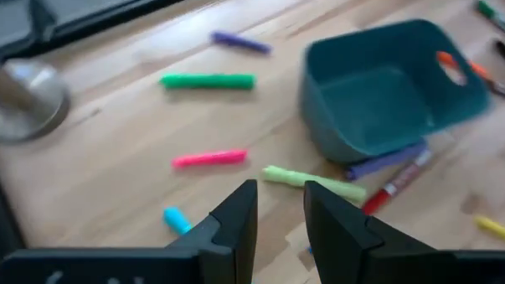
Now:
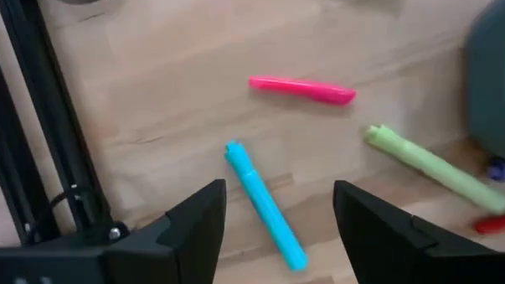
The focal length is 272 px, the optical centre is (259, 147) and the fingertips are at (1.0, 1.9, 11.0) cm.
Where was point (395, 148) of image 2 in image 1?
[285, 178]
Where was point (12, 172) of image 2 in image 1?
out of view
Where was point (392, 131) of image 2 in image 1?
[278, 167]
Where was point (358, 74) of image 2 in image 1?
[245, 140]
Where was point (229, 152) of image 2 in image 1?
[167, 214]
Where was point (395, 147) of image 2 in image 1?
[284, 177]
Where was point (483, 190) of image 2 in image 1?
[349, 188]
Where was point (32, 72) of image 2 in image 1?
out of view
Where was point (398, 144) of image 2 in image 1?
[285, 174]
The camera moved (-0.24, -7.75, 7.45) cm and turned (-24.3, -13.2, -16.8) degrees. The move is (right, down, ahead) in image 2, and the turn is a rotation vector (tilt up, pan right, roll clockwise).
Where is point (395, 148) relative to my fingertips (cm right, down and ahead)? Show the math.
Match in image 1: (285, 178)
Lens distortion: small
Without the rotation = (285, 178) rotated by (24.3, 13.2, 16.8) degrees = (360, 77)
Disparity in y = 77 - 148 = -71 px
Pixels from centre = 77 - 147 = -70 px
Depth = (focal length * move down - pixels from centre * move ahead) / disparity = (272 * (-7.75) - (-70) * 7.45) / (-71) = (-2108 - (-521.5)) / (-71) = -1586.5 / (-71) = 22.3 cm
Right of the camera = (x - centre x) * depth / focal length = (395 - 259) * 22.3 / 272 = 11.2 cm
Down from the camera = (y - centre y) * depth / focal length = (148 - 147) * 22.3 / 272 = 0.1 cm
From the fingertips = (right, down, depth) - fingertips = (11.2, 0.1, 22.3) - (1.0, 1.9, 11.0) = (10.2, -1.8, 11.3) cm
Would the fingertips close on that exact spot? no
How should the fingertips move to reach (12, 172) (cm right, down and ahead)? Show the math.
Match in image 1: out of view, so can't triangulate
Depth by eye ~ 23.7 cm
Right of the camera ~ -21.8 cm
Down from the camera ~ 2.2 cm
From the fingertips = (right, down, depth) - fingertips = (-21.8, 2.2, 23.7) - (1.0, 1.9, 11.0) = (-22.8, 0.3, 12.7) cm
Would the fingertips close on that exact spot? no
